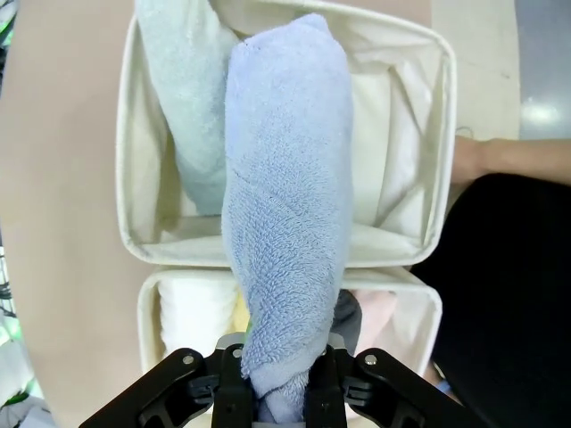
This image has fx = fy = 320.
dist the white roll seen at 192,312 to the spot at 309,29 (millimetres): 247
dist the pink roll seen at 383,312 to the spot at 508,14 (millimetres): 1791
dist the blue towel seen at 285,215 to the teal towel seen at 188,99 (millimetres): 150
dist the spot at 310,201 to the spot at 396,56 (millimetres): 258
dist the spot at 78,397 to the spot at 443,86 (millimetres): 675
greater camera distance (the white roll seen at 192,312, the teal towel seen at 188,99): white roll
